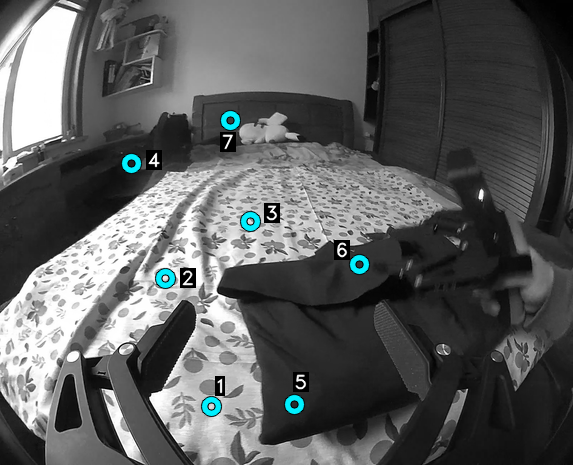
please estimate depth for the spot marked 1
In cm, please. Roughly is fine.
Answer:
15
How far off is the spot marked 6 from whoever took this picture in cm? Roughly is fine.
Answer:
29
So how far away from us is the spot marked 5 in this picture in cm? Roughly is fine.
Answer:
12
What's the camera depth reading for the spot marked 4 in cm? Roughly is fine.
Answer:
132
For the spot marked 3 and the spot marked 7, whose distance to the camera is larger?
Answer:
spot marked 7
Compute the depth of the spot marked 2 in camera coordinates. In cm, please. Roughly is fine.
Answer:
33
